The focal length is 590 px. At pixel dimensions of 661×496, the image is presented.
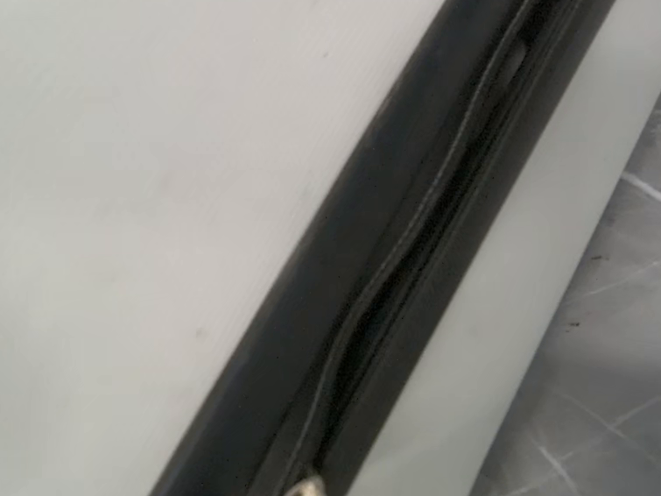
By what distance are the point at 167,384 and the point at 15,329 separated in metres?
0.020

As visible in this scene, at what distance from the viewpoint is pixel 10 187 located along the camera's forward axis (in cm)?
6.0

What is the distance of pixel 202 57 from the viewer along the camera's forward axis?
2.76 inches

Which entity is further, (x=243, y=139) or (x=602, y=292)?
(x=602, y=292)

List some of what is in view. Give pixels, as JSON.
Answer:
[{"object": "zip", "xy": [423, 251]}]

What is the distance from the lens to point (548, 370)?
213 mm

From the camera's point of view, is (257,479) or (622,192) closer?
(257,479)

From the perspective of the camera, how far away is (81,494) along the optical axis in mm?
72

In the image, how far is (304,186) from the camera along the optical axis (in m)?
0.081

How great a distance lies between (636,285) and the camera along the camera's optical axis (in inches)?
8.46

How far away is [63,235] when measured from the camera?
2.49 inches

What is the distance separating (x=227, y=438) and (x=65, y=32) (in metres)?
0.051

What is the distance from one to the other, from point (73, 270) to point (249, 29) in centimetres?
3.4

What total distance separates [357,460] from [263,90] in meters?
0.061

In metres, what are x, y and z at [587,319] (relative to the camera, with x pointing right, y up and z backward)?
(0.094, -0.025, -0.216)

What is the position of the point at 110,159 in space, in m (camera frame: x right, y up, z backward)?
(-0.024, 0.009, -0.065)

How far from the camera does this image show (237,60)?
2.86 inches
